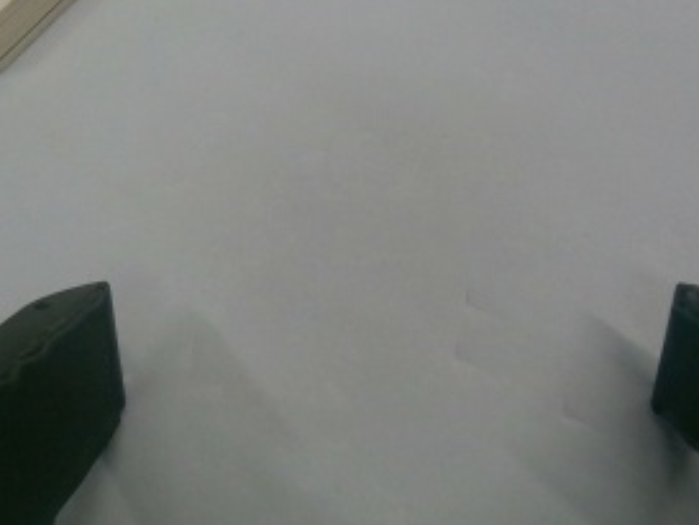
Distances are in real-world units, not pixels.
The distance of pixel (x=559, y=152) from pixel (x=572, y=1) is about 0.052 m.
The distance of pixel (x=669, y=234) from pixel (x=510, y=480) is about 0.061 m.
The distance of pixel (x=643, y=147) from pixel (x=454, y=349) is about 0.066 m.
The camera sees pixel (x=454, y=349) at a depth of 0.102 m.
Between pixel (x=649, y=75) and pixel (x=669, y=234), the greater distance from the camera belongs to pixel (x=649, y=75).
